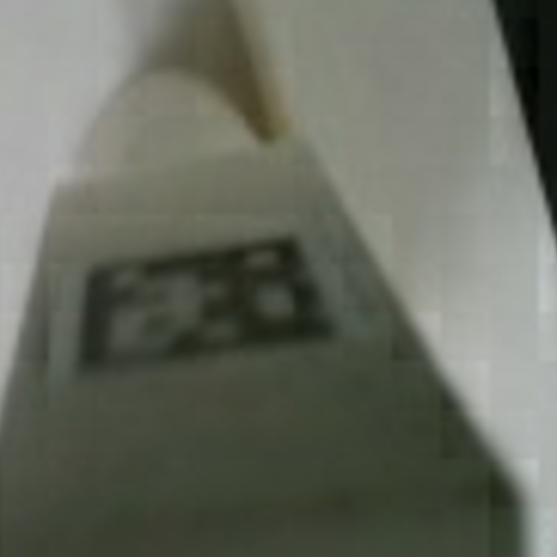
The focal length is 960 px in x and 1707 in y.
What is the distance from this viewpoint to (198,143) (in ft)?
0.456

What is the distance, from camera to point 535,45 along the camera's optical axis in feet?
0.528

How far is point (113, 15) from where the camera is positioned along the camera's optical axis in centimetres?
14.2

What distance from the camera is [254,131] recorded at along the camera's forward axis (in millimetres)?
144

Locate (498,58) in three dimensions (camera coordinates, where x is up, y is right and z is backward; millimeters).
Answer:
(16, 28, -130)

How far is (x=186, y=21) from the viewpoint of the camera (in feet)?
0.475

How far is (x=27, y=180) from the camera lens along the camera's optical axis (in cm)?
14.3

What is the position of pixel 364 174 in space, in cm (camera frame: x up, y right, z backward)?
(0.8, 1.1, -12.8)

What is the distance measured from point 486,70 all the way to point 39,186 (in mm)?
65

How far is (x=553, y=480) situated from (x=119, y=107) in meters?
0.069

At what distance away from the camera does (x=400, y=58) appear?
0.126 meters

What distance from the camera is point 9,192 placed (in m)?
0.143

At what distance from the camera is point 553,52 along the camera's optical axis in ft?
0.532

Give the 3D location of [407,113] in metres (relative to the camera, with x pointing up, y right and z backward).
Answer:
(0.012, 0.016, -0.128)
